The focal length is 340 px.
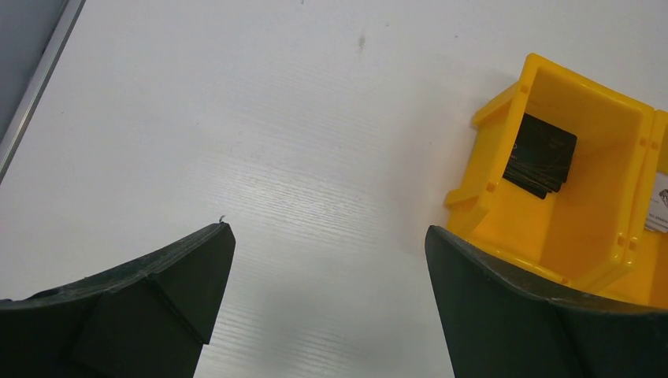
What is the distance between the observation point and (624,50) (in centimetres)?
38.5

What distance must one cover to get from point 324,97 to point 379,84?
0.191 feet

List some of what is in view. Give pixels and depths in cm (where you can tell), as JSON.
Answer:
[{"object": "orange tray", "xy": [480, 157]}, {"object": "black card", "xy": [542, 153], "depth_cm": 33.3}]

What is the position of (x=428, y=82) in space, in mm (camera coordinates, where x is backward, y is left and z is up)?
(-352, -93, 115)

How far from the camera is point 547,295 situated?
7.3 cm

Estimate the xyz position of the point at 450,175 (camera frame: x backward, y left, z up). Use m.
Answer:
(-0.338, -0.111, 0.018)

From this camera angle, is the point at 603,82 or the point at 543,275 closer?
the point at 543,275

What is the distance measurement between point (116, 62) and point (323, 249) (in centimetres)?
26.3

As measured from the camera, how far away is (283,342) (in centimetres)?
29.6

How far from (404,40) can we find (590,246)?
0.849 feet

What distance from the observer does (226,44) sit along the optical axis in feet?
1.10

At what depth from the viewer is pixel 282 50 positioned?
1.116 ft

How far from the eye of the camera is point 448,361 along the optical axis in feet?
1.01

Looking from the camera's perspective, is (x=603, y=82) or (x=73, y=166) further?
(x=603, y=82)

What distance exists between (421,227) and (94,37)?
360 millimetres

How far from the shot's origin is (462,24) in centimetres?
36.8

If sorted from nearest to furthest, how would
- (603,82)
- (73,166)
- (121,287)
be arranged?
1. (121,287)
2. (73,166)
3. (603,82)

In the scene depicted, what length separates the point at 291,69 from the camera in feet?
1.11
